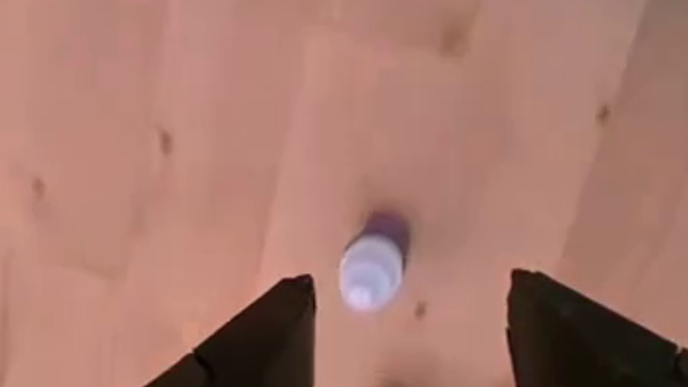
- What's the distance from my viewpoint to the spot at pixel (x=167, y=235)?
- About 9.0 inches.
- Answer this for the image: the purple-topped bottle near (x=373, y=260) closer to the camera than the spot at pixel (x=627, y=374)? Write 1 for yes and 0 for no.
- 0
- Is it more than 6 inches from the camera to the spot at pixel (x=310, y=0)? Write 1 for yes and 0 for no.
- 1
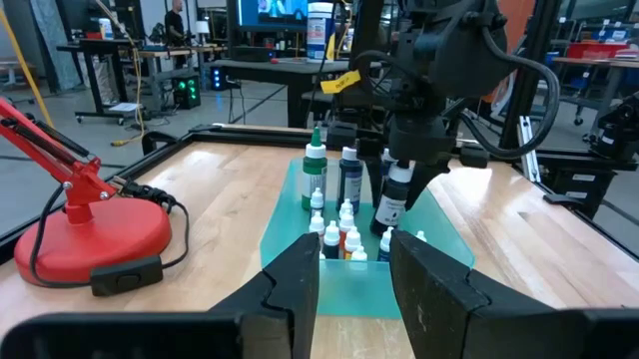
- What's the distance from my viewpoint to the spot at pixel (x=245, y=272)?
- About 13.9 inches.
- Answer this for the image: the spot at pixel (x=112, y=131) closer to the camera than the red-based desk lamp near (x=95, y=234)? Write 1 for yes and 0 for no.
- 0
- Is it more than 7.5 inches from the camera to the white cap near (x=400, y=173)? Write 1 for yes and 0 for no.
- 1
